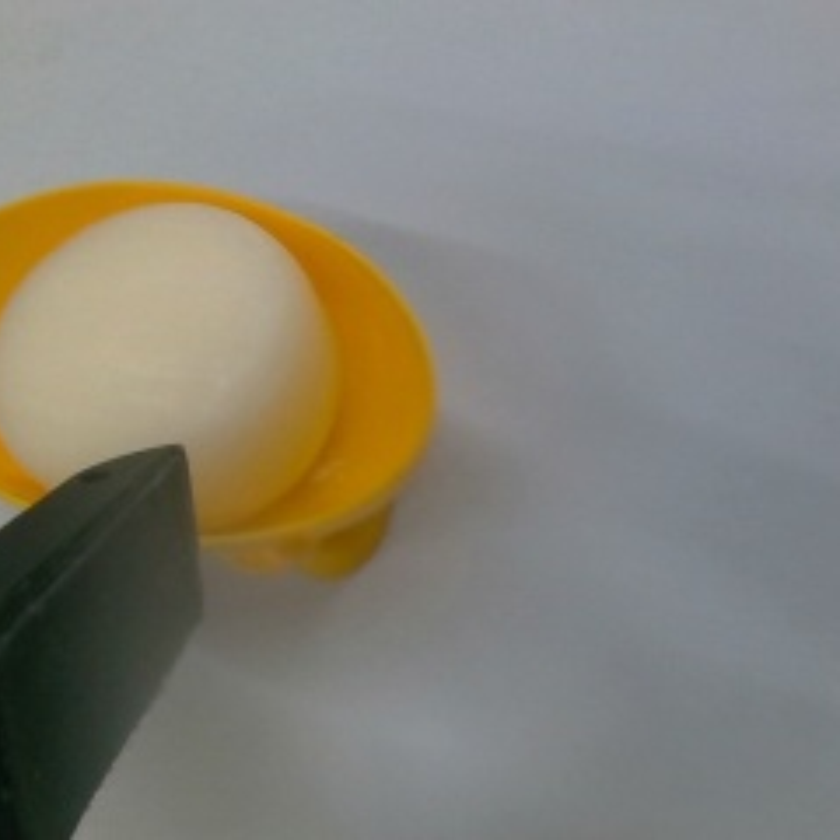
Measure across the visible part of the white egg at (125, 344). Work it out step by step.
Actual span ≈ 6.8 cm
Edges: (5, 312), (333, 399)
Span in the image = √((333 − 5)² + (399 − 312)²) = 339 px
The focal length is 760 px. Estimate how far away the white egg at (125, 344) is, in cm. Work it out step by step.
Depth = focal length × actual span ÷ span in the image = 760 × 6.8 ÷ 339 = 15.2 cm
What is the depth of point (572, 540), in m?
0.181
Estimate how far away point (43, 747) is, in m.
0.062
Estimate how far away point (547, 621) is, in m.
0.174
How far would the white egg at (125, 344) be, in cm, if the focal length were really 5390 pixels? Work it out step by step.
Depth = focal length × actual span ÷ span in the image = 5390 × 6.8 ÷ 339 = 108.1 cm
